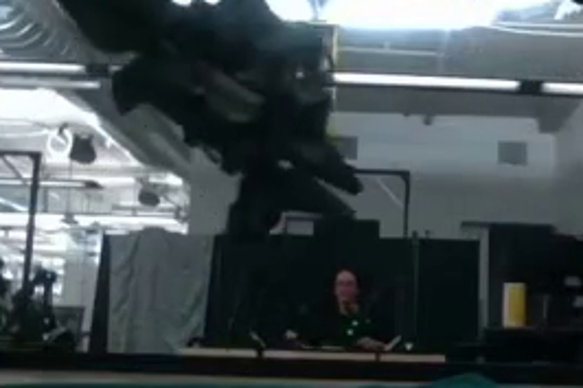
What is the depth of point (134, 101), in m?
0.577
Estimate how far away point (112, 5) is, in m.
0.520
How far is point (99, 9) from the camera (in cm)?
51.9
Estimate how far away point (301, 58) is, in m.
0.530
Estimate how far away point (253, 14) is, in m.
0.595
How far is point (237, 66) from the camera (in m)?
0.588
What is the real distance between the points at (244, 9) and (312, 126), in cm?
14.1
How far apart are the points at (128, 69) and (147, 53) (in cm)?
2.0
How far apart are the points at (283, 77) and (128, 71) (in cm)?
13.9
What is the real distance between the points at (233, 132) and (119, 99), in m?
0.109
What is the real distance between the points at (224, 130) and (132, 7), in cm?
11.0
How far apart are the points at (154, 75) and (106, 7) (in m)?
0.058
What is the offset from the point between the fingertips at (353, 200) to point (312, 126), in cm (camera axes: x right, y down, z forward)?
-3.1, -5.6, 0.2
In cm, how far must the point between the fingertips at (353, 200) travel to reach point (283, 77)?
10.1
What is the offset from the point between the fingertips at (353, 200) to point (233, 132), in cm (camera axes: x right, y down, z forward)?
-8.9, -5.0, -0.3
